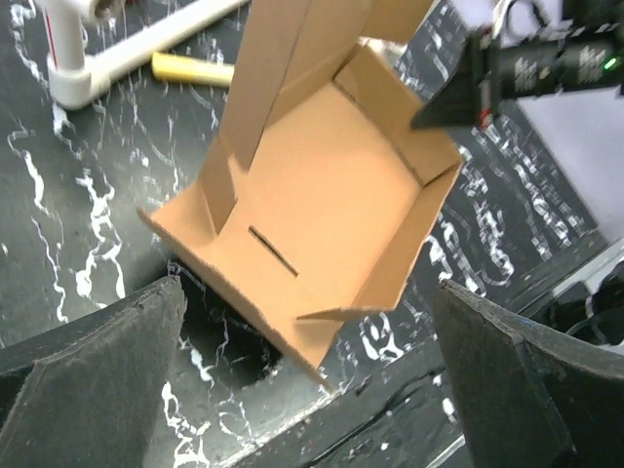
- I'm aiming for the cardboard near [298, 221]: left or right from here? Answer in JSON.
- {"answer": "left"}
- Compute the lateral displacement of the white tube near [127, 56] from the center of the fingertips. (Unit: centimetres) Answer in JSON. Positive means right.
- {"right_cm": -18.4}
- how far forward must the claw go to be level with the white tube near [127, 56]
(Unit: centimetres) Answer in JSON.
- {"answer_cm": 32.6}
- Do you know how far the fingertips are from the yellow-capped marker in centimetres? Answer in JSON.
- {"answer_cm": 38.5}
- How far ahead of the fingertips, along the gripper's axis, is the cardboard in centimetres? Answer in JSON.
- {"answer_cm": 18.7}
